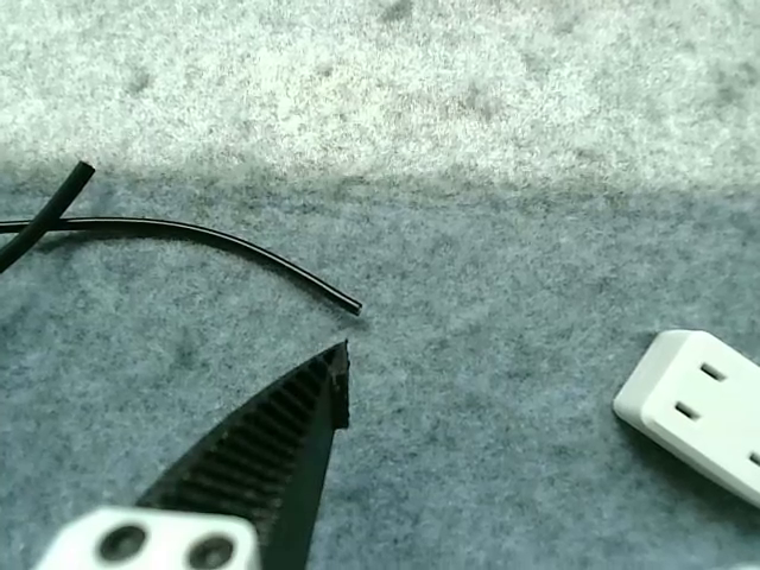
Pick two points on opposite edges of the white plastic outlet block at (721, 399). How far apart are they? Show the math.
Real size ~ 3.0 cm
Edge pixels: (682, 459), (748, 360)
Apparent size = sqrt((748 - 682)**2 + (459 - 360)**2) = 119 px
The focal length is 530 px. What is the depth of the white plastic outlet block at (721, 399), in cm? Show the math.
Distance = focal length * real size / apparent size = 530 * 3.0 / 119 = 13.4 cm
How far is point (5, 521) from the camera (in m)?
0.157
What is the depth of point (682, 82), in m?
0.164
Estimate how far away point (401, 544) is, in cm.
15.1
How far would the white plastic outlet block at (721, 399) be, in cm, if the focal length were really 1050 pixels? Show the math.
Distance = focal length * real size / apparent size = 1050 * 3.0 / 119 = 26.5 cm
